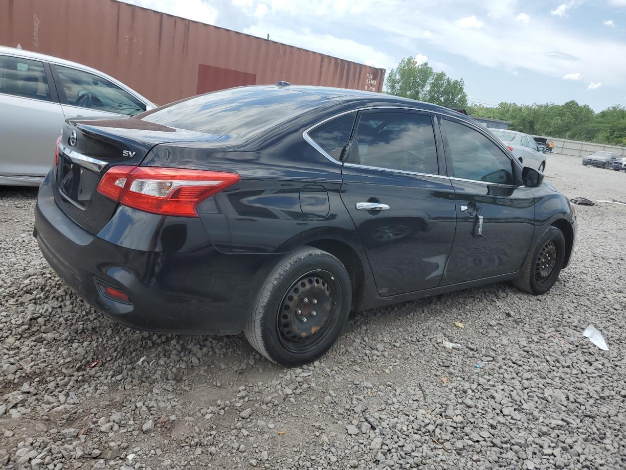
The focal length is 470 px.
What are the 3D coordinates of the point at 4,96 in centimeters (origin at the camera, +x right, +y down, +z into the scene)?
(-321, -144, 492)

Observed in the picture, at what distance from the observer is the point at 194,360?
2.71 m

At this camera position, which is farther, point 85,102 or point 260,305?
point 85,102

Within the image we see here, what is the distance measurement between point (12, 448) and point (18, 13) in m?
9.11

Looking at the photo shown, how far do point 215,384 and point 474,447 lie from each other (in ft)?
4.50

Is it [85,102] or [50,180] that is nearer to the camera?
[50,180]

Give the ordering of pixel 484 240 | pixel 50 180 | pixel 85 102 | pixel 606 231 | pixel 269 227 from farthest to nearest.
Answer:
pixel 606 231, pixel 85 102, pixel 484 240, pixel 50 180, pixel 269 227

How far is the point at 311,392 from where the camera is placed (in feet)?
8.54

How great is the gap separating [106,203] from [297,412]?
1401 millimetres

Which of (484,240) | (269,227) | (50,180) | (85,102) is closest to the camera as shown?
(269,227)

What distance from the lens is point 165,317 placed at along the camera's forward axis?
7.22 ft

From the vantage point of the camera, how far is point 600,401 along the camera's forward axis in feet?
9.50

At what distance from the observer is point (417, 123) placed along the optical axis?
324 cm

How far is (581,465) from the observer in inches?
91.5

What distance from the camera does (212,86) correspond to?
11.1 meters

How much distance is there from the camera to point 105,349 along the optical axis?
2695mm

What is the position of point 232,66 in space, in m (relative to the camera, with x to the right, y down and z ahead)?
(-1.92, -4.03, 11.30)

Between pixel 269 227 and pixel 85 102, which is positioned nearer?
pixel 269 227

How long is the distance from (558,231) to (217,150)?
3456 mm

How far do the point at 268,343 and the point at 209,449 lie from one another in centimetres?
60

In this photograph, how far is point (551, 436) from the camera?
8.19ft

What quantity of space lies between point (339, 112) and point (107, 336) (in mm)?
1909

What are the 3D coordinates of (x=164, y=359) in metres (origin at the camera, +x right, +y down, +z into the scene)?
(-0.84, 0.71, 2.69)
